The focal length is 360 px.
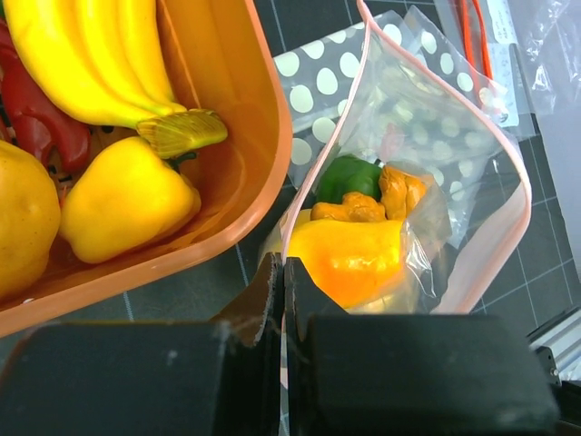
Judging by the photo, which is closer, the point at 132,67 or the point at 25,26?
the point at 25,26

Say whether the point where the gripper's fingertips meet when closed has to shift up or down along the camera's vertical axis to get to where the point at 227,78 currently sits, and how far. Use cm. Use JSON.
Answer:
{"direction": "up", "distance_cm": 10.8}

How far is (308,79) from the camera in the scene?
380 mm

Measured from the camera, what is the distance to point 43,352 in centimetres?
3.2

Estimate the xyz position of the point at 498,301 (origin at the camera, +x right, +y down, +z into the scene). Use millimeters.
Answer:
(292, 114, 496)

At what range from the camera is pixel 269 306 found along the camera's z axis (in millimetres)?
90

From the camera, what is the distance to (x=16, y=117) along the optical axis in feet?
0.76

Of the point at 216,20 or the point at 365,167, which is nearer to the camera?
the point at 216,20

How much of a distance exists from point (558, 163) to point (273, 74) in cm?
62.9

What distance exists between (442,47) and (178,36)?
1.279 feet

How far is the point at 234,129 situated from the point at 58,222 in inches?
4.66

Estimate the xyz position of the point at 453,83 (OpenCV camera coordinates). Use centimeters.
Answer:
(23.0, -19.4, 50.2)

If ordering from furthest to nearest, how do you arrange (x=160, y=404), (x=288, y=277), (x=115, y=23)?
(x=115, y=23), (x=288, y=277), (x=160, y=404)

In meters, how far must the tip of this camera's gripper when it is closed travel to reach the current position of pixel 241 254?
0.20

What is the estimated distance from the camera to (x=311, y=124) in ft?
1.24

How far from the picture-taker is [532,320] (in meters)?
0.52

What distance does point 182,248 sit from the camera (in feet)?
0.51

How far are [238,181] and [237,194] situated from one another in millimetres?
12

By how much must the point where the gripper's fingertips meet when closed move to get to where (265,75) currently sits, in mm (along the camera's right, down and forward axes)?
(-10, -95, 39)

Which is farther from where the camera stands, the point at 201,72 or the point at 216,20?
the point at 201,72

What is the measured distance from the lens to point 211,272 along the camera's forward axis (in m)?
0.33

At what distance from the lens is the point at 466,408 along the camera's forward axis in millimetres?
30

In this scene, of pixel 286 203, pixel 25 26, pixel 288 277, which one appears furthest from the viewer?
pixel 286 203

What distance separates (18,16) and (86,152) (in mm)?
82

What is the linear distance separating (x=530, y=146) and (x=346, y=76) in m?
0.37

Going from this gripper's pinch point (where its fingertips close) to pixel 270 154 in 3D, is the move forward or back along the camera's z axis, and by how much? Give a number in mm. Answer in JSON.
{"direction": "forward", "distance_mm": 39}

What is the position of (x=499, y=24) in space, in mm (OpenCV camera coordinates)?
(332, -310, 561)
